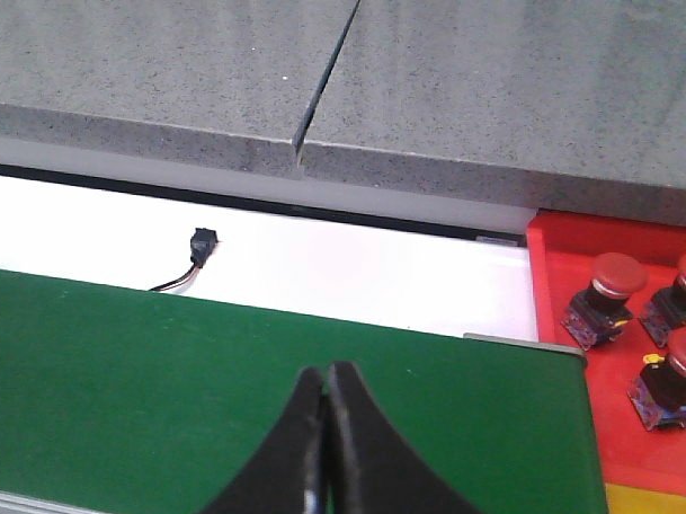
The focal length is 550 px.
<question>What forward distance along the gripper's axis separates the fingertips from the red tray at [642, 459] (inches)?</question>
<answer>Around 8.4 in to go.</answer>
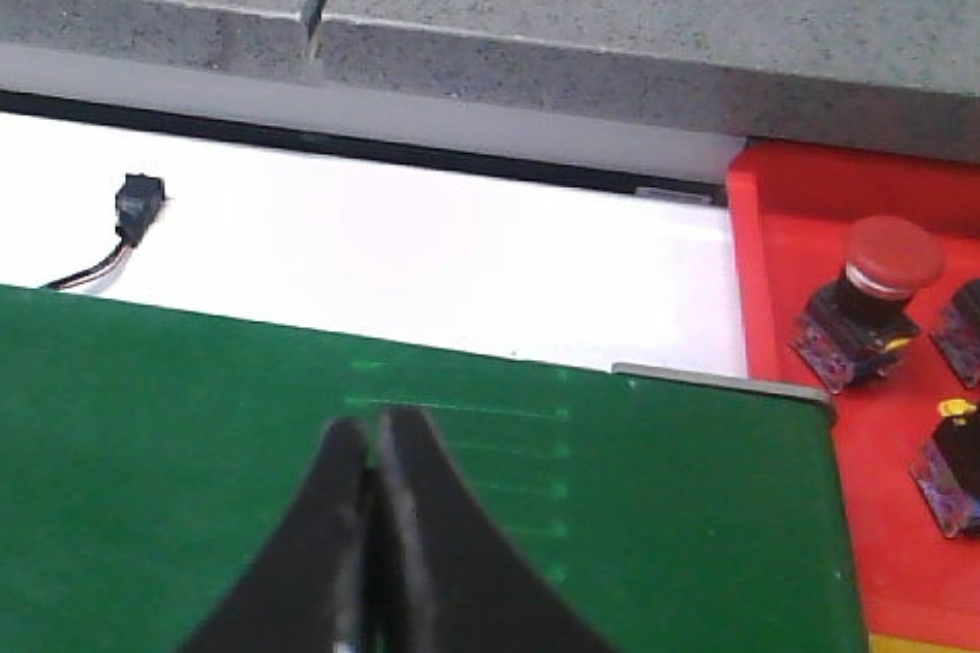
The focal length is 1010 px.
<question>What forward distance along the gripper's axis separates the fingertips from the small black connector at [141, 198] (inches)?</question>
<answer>Around 15.2 in to go.</answer>
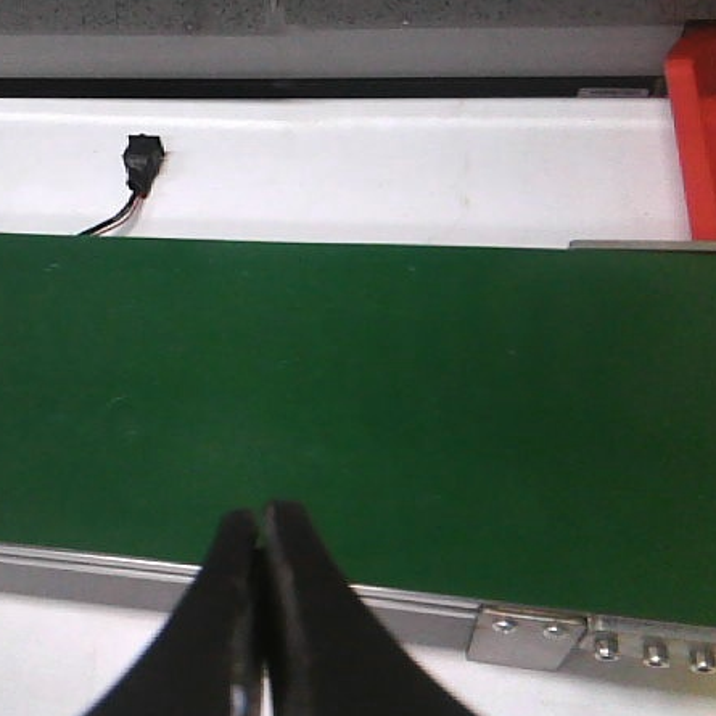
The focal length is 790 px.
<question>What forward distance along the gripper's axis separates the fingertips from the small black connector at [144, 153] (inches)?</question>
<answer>Around 15.4 in to go.</answer>
